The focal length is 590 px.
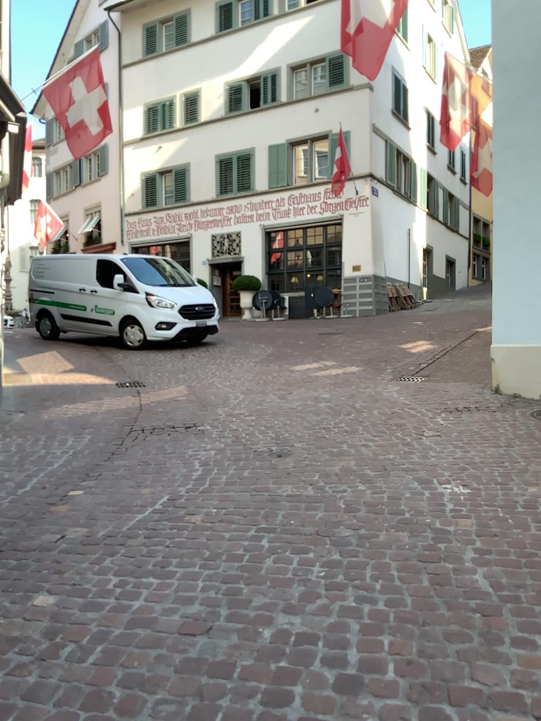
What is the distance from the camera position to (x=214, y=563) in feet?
8.96

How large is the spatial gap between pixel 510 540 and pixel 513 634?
30.5 inches

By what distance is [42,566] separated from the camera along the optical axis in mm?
2828

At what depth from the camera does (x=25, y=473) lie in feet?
13.6

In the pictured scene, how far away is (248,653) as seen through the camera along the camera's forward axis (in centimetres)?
206

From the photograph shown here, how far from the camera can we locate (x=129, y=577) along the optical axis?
2.65 m

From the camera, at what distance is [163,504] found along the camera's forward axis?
350 centimetres

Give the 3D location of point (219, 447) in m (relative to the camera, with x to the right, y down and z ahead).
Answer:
(-0.40, 0.69, 4.59)

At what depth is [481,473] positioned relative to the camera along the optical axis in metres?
3.73

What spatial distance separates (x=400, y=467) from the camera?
3918 mm

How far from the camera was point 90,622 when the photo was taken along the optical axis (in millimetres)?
2314

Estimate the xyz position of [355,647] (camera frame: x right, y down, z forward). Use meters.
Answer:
(0.29, 1.00, 2.05)

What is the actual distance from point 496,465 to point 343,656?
2.26 meters

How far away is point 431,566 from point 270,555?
2.38ft

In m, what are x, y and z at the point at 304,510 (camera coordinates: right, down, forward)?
(0.18, 0.84, 3.30)

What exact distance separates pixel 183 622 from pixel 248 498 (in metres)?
1.27
